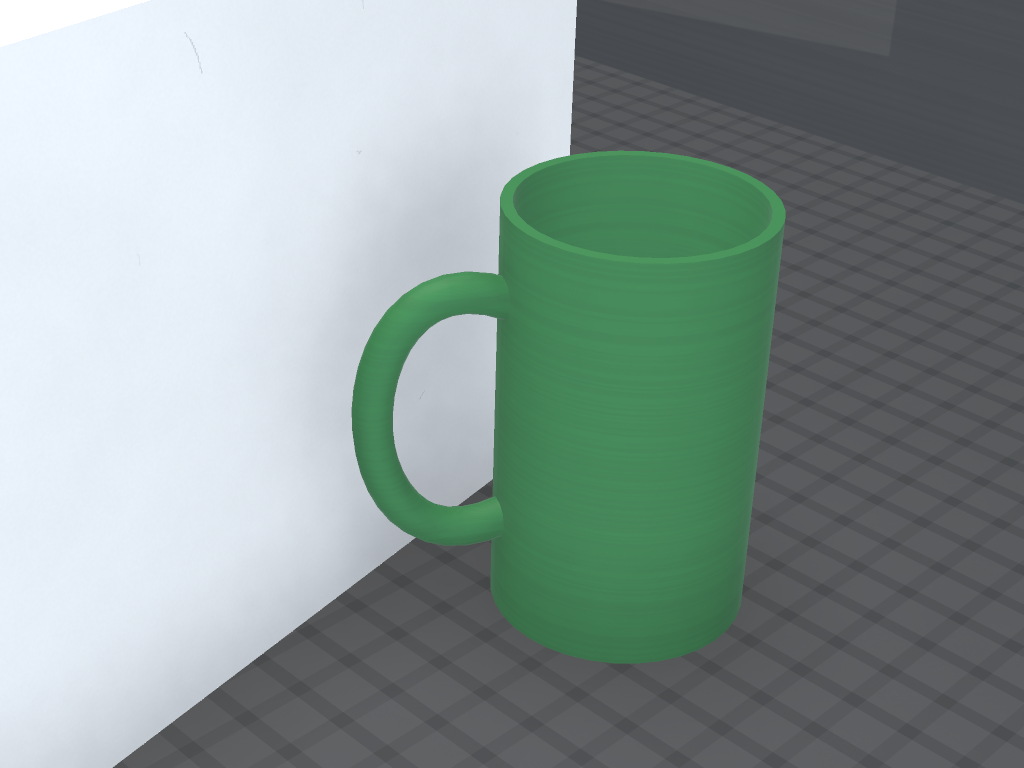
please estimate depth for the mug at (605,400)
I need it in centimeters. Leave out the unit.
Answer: 38.5
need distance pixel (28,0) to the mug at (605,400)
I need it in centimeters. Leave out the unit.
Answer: 28.2
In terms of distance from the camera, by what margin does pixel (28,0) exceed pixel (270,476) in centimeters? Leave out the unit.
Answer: 15.7
